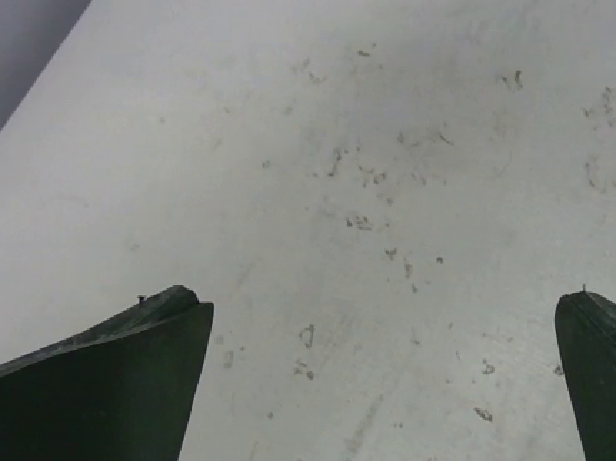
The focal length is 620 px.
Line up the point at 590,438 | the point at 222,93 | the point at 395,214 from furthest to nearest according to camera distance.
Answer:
the point at 222,93 → the point at 395,214 → the point at 590,438

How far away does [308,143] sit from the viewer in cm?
45.5

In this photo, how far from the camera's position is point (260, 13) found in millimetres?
546

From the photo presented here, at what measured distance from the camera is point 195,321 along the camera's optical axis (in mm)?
149

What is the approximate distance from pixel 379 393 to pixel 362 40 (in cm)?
26.5

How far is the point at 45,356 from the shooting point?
0.10 m

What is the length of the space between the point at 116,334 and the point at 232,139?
15.67 inches

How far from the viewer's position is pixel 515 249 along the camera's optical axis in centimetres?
33.7

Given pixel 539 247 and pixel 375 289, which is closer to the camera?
pixel 539 247

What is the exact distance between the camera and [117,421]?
0.354 feet

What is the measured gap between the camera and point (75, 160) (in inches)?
23.64

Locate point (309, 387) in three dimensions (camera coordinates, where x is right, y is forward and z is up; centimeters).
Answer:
(0.2, 37.4, -9.3)

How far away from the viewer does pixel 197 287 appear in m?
0.46

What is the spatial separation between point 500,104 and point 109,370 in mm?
333

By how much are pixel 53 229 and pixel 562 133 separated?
0.43m

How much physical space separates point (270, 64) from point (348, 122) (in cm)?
10.7

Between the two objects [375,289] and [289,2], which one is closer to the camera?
[375,289]

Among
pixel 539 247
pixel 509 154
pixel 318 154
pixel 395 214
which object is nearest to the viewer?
pixel 539 247

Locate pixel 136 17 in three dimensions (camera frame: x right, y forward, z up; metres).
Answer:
(-0.169, 0.649, 0.214)

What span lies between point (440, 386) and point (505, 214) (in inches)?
4.11

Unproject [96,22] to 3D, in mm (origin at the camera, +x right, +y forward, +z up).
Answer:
(-220, 687, 221)

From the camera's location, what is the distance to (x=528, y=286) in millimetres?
325

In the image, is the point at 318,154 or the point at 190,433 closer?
the point at 190,433
